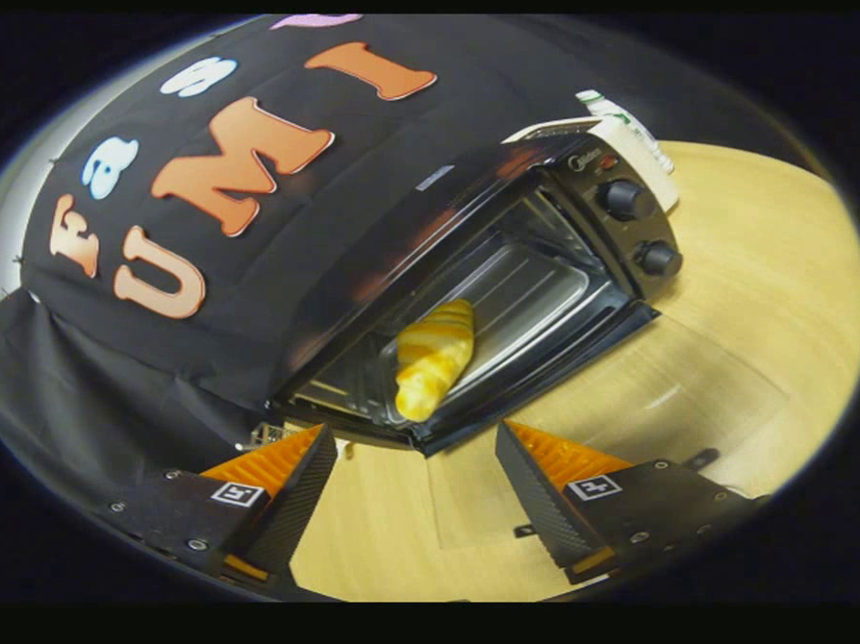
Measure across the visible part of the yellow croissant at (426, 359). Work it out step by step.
True size ≈ 6.6 cm
Opposite edges: (398, 359), (470, 361)
Apparent size = √((470 − 398)² + (361 − 359)²) = 72 px
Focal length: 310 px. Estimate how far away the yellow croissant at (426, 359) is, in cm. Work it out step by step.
Depth = focal length × true size / apparent size = 310 × 6.6 / 72 = 28.4 cm
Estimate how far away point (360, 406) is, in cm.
32.0
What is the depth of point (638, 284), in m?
0.187
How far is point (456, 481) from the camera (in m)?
0.292
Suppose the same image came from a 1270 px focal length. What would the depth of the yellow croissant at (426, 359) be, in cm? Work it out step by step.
Depth = focal length × true size / apparent size = 1270 × 6.6 / 72 = 116.4 cm
